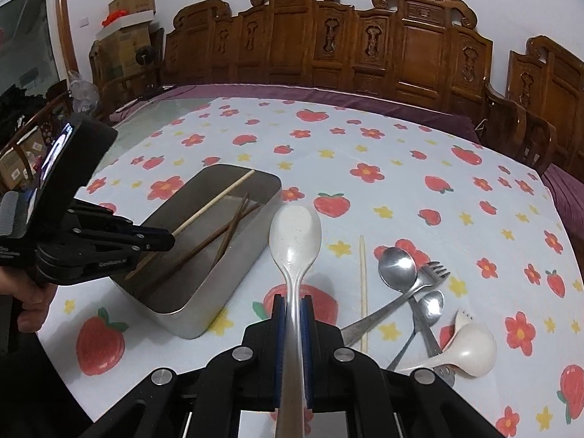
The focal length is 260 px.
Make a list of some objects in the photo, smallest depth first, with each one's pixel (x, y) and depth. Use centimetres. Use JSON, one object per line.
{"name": "metal spoon", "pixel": [431, 305], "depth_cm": 22.2}
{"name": "metal fork", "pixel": [431, 274], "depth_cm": 24.5}
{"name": "rectangular metal container", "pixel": [187, 302], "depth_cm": 25.3}
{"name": "metal spoon", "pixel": [395, 272], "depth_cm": 25.6}
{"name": "carved wooden sofa", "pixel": [115, 93], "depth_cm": 127.3}

